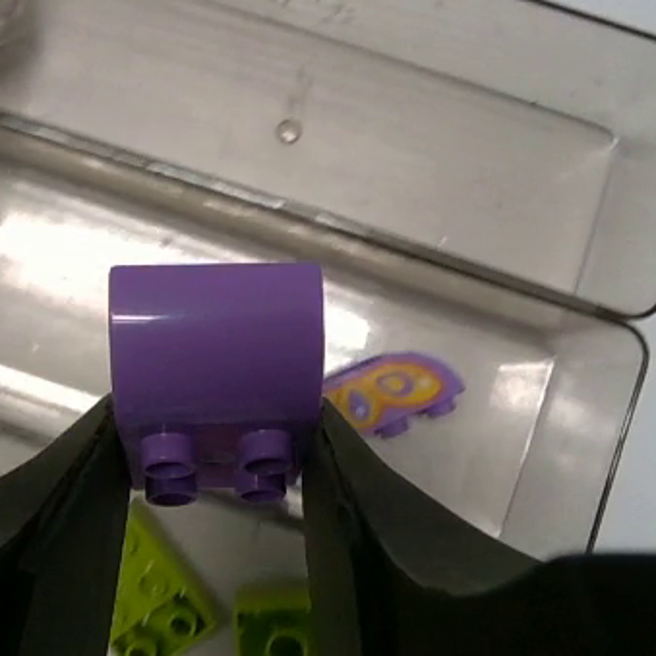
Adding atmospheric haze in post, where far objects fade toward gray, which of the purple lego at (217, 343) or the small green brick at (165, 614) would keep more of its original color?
The purple lego
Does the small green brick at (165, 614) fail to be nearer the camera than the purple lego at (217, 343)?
Yes
